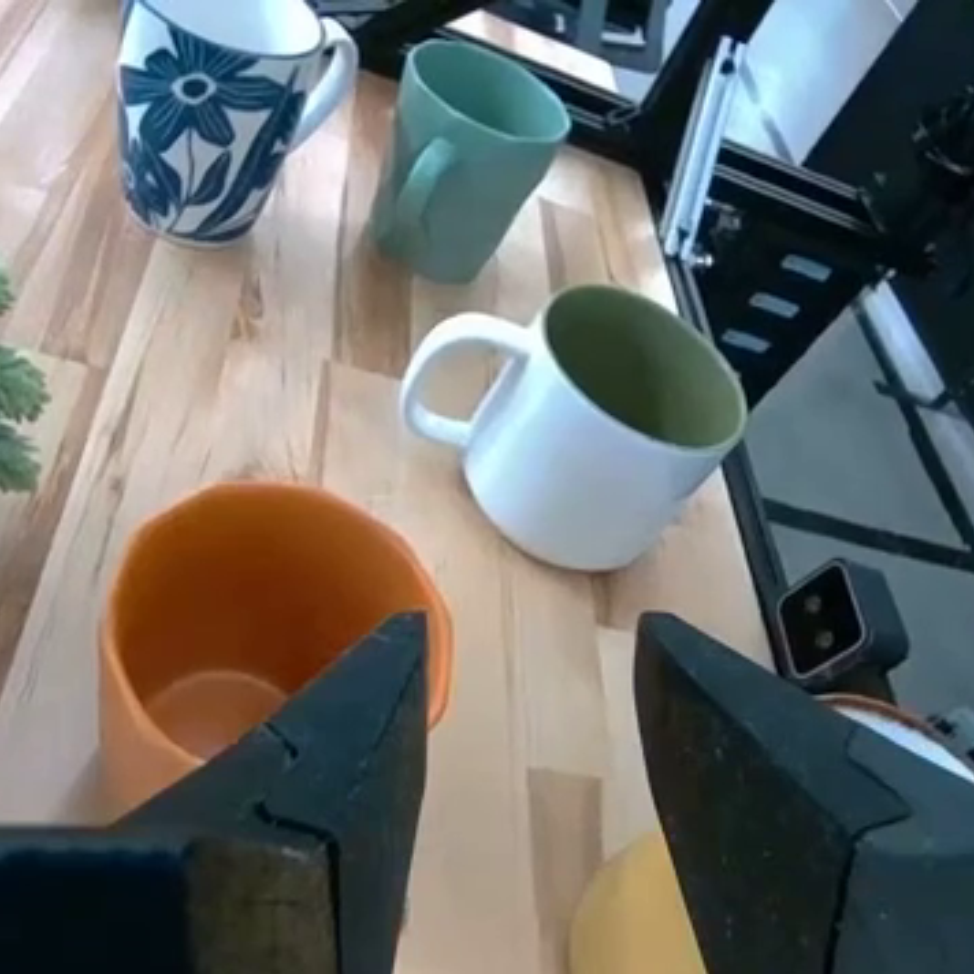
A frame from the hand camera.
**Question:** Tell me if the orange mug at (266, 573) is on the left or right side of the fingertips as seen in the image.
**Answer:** left

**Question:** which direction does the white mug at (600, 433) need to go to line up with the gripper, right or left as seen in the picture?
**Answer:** left

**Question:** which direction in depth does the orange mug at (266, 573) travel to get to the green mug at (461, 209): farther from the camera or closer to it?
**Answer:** farther

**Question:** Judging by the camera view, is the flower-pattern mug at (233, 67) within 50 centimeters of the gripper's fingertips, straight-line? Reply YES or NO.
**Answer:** YES.

